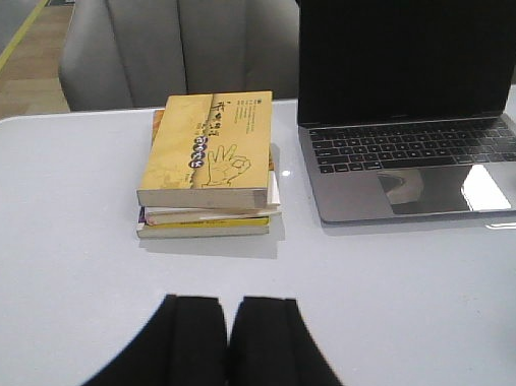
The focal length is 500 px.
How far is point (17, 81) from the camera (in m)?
2.661
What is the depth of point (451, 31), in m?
0.666
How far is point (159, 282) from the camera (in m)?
0.533
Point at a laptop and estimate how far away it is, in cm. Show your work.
Location: (407, 134)
Opposite edges: (297, 112), (506, 101)
Apparent span = sqrt((506 - 297)^2 + (112 - 101)^2) = 209 px
Real span: about 30.0 cm
Distance from the camera = focal length * real span / apparent span = 500 * 30.0 / 209 = 71.8 cm
